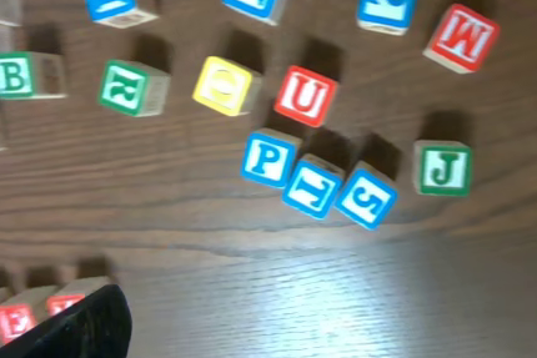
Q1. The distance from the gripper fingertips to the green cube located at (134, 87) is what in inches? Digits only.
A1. 8.6

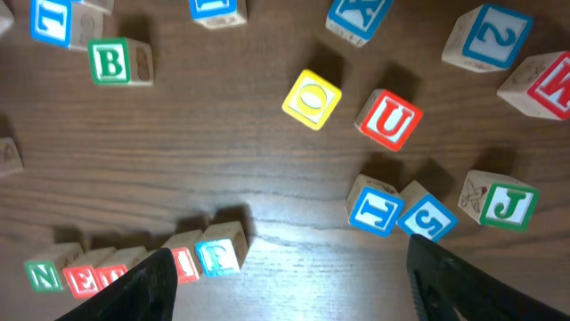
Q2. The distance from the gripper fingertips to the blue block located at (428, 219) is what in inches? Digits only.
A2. 5.6

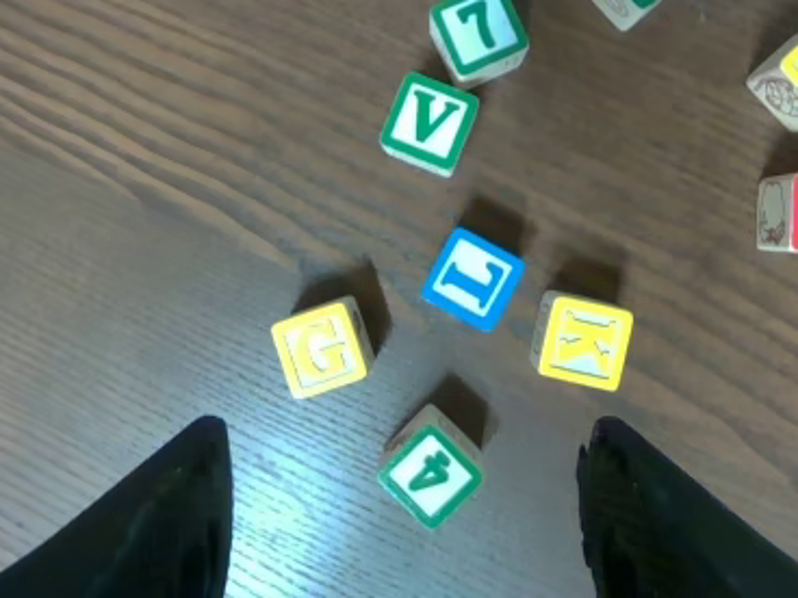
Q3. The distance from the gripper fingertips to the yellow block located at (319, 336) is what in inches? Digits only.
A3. 6.8

